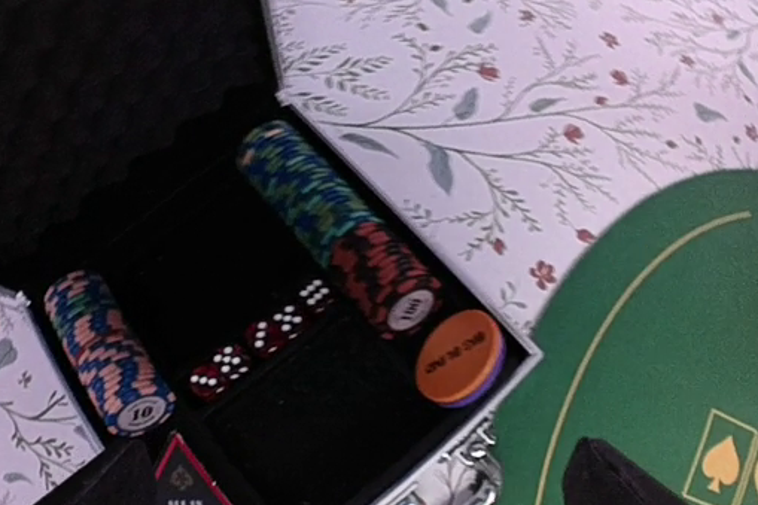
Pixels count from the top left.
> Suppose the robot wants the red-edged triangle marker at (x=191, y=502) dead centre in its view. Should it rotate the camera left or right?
Left.
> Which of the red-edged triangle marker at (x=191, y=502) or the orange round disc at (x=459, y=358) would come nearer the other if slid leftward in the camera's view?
The orange round disc.
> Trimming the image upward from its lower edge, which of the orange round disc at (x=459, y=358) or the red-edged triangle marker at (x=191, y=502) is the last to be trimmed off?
The orange round disc.
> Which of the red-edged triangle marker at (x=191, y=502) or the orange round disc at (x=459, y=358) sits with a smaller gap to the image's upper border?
The orange round disc.
